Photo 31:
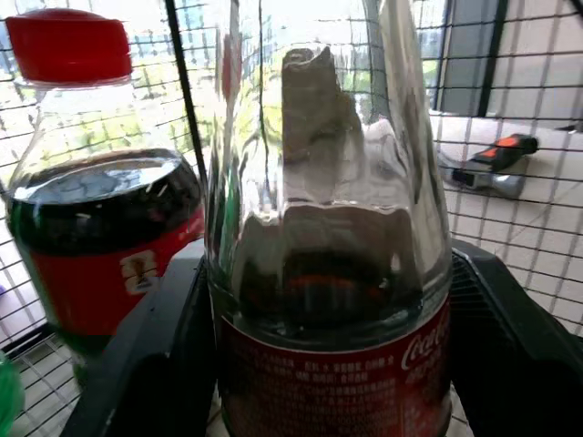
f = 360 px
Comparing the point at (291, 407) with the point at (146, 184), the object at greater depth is the point at (146, 184).
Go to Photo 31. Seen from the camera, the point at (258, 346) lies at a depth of 61 mm.
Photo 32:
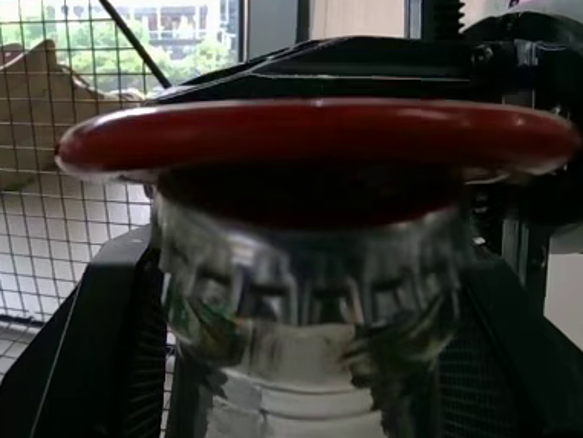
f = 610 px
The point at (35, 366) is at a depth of 63 mm.
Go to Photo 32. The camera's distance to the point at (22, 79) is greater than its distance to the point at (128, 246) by 445 mm.
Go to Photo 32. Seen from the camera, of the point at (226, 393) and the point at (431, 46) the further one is the point at (431, 46).
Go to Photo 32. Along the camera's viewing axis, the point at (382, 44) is 110 mm out.
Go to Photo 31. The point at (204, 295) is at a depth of 70 mm.
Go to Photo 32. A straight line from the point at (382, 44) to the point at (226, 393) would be 70 mm long.
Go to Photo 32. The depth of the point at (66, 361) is 63 mm.
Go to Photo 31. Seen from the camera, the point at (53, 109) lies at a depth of 107 mm.
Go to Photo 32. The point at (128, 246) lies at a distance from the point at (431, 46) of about 71 mm.
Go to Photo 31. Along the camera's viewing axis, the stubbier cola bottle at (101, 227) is 106 mm out.
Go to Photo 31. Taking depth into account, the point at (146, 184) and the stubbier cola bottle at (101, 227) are 19 mm apart.
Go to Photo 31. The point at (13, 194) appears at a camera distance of 107 mm.
